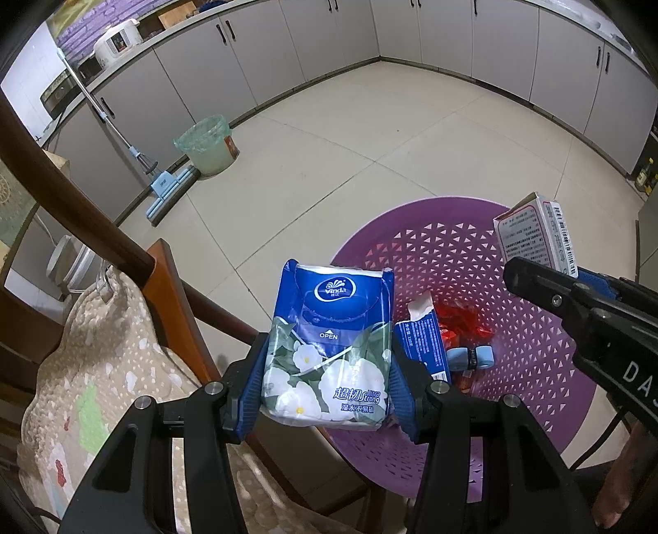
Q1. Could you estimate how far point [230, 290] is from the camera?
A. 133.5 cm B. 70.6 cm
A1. B. 70.6 cm

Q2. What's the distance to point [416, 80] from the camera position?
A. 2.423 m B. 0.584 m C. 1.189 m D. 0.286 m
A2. C. 1.189 m

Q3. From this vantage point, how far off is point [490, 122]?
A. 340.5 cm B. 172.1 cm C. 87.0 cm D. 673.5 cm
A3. C. 87.0 cm

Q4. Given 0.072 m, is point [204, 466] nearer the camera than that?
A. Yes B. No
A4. A. Yes

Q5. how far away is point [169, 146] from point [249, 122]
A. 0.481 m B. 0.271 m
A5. A. 0.481 m

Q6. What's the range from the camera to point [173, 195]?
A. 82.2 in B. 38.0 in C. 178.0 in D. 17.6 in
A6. B. 38.0 in

